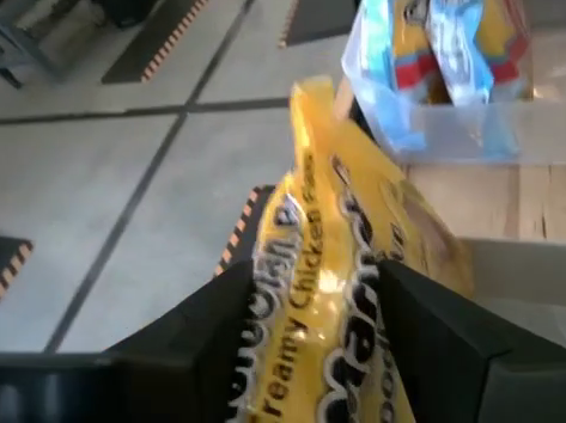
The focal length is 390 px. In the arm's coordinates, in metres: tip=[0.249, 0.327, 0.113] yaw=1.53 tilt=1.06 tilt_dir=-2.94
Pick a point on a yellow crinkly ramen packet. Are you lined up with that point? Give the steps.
Yellow crinkly ramen packet: at (351, 296)
Where the gripper would land, going straight down: (323, 278)
Offset right in the image ≈ 0.011 m
Offset up in the image ≈ -0.014 m
Image right, in the arm's axes = (cos(yaw), sin(yaw)) = (cos(1.53), sin(1.53)) = (0.041, 0.999)
Image up, in the arm's axes = (-sin(yaw), cos(yaw)) = (-0.999, 0.041)
Move = offset right × image right + offset up × image up = 0.011 × (0.041, 0.999) + (-0.014) × (-0.999, 0.041) = (0.014, 0.010) m
Goal = tip + move = (0.249, 0.327) + (0.014, 0.010) = (0.263, 0.337) m
Distance to move = √(0.014² + 0.010²) = 0.017 m
Lined up (within 0.02 m)? 0.017 < 0.02, so yes
